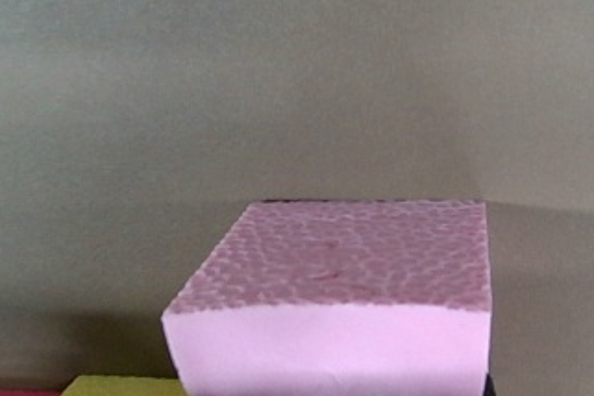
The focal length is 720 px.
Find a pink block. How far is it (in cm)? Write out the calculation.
Position in the image: (328, 330)
Edge pixels: (191, 395), (480, 395)
Span in the image = 480 - 191 = 289 px
Real span ≈ 5.2 cm
Distance = focal length * real span / span in the image = 720 * 5.2 / 289 = 13.0 cm
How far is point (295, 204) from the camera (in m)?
0.181
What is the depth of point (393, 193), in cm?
18.1
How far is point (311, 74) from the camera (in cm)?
17.4
